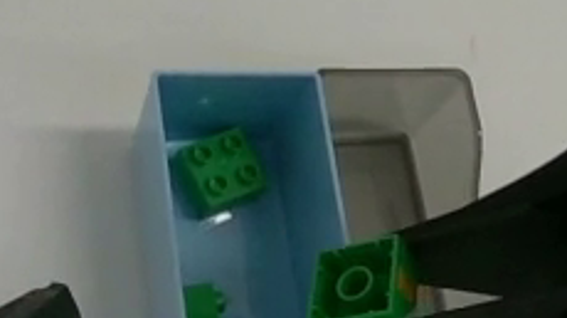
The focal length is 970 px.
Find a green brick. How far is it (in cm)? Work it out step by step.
Location: (218, 166)
Opposite edges: (206, 140), (231, 206)
Span in the image = √((231 − 206)² + (206 − 140)²) = 71 px
True span ≈ 3.3 cm
Depth = focal length × true span ÷ span in the image = 970 × 3.3 ÷ 71 = 45.1 cm
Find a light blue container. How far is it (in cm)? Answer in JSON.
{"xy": [255, 250], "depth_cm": 45.8}
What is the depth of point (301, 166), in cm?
44.5
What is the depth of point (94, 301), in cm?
42.4
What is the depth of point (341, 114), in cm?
48.2
